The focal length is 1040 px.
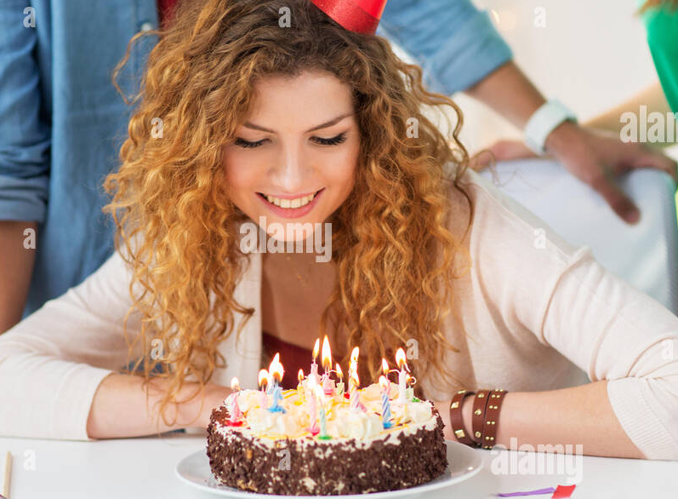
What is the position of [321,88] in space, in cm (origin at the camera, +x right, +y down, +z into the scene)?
(-3, -23, 151)

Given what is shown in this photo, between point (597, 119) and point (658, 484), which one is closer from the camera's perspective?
point (658, 484)

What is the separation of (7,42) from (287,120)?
0.75 m

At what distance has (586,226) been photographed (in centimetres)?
220

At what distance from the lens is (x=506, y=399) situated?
141 cm

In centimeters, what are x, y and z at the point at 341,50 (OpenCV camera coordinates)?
(0, -29, 153)

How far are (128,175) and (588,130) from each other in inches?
41.3

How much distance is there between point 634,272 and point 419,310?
0.68 meters

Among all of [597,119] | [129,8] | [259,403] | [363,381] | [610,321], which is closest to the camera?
[259,403]

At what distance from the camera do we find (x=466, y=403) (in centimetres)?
142

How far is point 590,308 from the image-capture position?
147cm

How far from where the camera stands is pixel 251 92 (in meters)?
1.49

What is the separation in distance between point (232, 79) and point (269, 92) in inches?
2.2

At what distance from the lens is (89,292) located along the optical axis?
68.5 inches

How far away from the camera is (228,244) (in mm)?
1680

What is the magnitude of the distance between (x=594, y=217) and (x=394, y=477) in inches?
48.2

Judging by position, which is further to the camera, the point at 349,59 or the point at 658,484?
the point at 349,59

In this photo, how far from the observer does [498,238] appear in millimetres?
1602

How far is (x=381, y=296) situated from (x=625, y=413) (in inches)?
17.8

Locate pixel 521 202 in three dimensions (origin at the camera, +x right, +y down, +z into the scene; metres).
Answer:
(0.40, -0.10, 2.28)

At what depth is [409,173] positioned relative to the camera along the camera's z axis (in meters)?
1.61

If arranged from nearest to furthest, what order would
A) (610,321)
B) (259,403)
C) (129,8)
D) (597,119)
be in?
1. (259,403)
2. (610,321)
3. (129,8)
4. (597,119)

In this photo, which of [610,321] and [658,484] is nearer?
[658,484]
